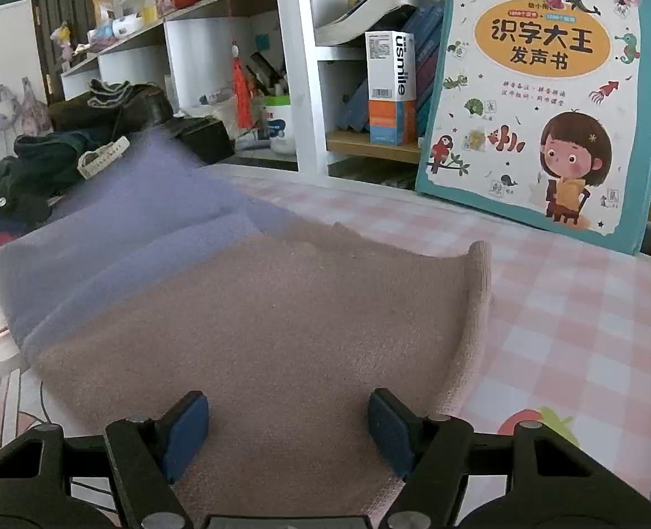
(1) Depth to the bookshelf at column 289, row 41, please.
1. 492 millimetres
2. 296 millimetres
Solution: 1. 492 millimetres
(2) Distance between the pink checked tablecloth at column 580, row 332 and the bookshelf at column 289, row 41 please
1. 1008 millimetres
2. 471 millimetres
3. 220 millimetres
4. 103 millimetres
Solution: 2. 471 millimetres
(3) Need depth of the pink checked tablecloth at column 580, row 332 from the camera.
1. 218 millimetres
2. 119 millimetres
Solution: 1. 218 millimetres
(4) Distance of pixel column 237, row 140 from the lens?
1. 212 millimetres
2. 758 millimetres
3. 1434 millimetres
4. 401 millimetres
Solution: 2. 758 millimetres
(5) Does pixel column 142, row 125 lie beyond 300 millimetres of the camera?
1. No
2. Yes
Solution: 2. Yes
